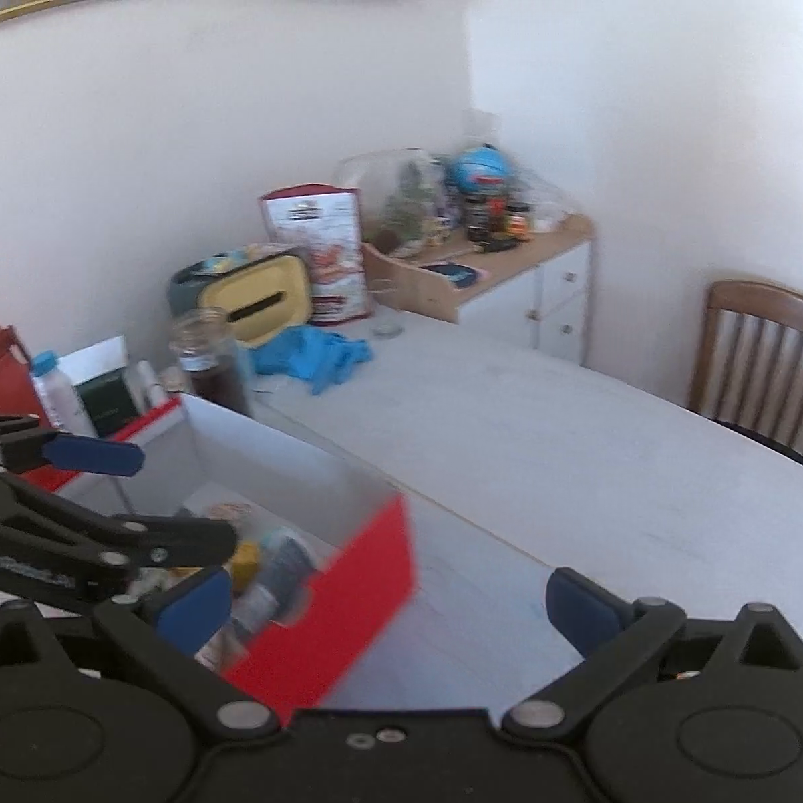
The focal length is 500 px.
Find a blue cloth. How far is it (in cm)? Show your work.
Position in the image: (308, 354)
Edges: (303, 380), (318, 328)
Size in the image = sqrt((318 - 303)^2 + (380 - 328)^2) = 54 px
Actual size ≈ 7.4 cm
Distance from the camera = focal length * actual size / size in the image = 500 * 7.4 / 54 = 68.5 cm
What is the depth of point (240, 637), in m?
0.30
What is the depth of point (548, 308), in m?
1.02
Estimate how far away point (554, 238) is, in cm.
102.6
